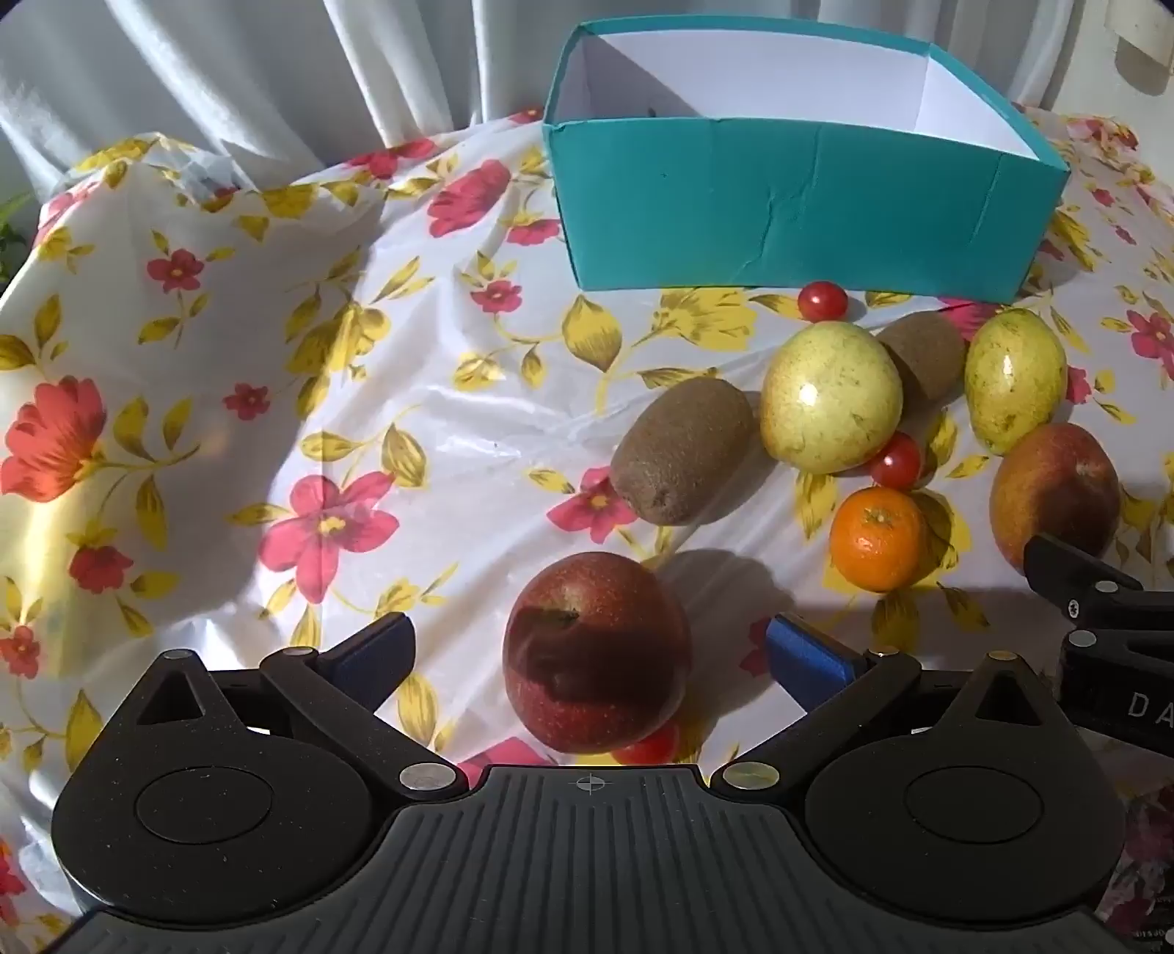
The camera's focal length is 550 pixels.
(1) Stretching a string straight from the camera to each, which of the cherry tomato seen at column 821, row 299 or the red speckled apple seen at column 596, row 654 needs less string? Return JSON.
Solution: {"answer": "the red speckled apple"}
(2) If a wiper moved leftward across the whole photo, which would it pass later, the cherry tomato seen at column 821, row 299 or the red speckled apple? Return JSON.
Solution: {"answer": "the red speckled apple"}
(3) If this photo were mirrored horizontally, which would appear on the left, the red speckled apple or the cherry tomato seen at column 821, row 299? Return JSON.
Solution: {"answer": "the cherry tomato"}
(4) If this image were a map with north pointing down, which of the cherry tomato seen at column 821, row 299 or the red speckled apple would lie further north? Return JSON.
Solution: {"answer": "the red speckled apple"}
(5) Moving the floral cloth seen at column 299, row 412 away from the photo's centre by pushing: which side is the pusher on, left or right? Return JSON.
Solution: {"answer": "right"}
